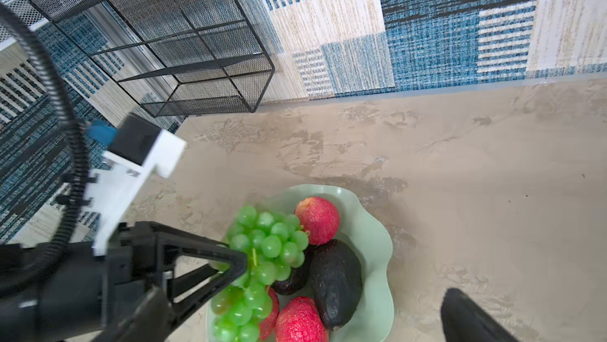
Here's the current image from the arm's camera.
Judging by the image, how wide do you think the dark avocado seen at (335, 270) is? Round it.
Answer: 6 centimetres.
